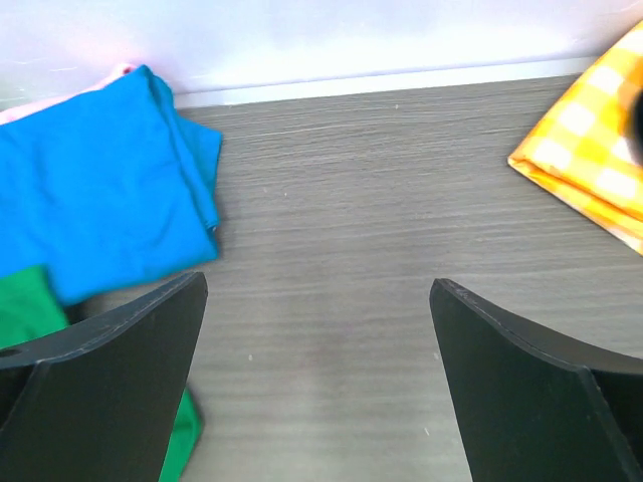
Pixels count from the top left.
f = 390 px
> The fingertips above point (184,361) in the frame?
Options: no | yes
yes
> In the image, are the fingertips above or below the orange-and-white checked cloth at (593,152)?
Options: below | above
below
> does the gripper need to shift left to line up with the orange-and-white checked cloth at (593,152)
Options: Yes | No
No
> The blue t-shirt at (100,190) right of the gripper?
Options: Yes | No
No
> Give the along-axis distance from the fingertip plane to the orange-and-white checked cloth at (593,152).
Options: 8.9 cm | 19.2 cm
19.2 cm
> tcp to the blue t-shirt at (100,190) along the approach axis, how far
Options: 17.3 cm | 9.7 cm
17.3 cm
